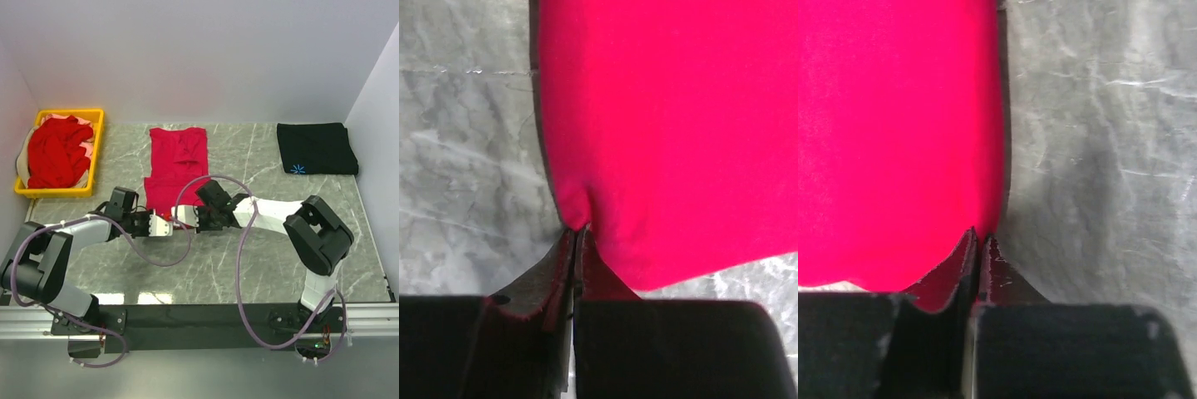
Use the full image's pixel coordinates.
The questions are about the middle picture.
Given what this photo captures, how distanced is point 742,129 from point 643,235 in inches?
2.65

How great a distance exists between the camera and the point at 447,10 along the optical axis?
0.101m

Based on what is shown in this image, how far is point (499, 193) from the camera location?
0.132 m

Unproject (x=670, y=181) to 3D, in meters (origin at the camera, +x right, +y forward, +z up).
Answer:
(0.033, 0.157, 0.008)

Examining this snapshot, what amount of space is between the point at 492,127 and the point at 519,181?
0.077 ft

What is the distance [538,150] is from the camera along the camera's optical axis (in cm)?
13.0

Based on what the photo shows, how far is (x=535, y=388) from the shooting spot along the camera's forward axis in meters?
0.060

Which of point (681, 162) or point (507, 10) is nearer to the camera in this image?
point (507, 10)

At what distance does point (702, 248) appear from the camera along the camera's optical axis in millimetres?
183

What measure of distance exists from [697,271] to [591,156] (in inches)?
3.75

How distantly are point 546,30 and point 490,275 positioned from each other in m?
0.100

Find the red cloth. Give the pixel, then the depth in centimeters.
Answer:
(695, 118), 14.8 centimeters

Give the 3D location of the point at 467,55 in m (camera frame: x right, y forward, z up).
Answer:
(-0.042, 0.108, 0.047)

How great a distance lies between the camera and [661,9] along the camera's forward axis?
12.0cm

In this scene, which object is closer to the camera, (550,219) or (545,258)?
(545,258)

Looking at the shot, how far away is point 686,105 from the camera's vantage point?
14.3 centimetres

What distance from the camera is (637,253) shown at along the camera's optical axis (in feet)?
0.555

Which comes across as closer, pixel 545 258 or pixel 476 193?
pixel 545 258
